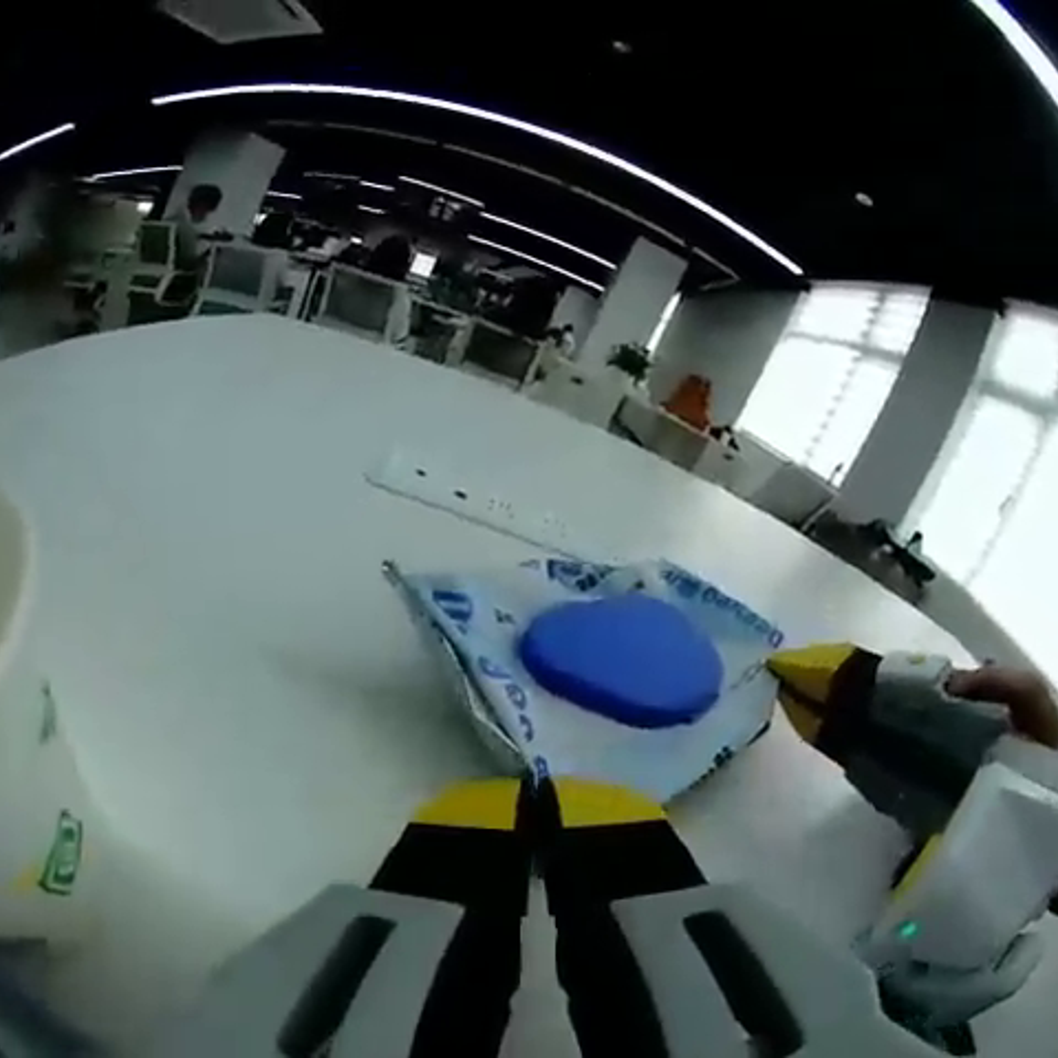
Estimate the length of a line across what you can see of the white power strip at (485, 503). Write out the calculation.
Physical size ≈ 15.6 cm
Edge pixels: (379, 465), (572, 535)
Apparent size = √((572 − 379)² + (535 − 465)²) = 205 px
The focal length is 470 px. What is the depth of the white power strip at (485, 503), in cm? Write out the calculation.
Distance from the camera = focal length × physical size ÷ apparent size = 470 × 15.6 ÷ 205 = 35.8 cm
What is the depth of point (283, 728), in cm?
12.4
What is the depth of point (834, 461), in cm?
292.1
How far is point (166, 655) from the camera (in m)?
0.118
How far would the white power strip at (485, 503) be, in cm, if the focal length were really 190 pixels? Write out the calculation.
Distance from the camera = focal length × physical size ÷ apparent size = 190 × 15.6 ÷ 205 = 14.5 cm
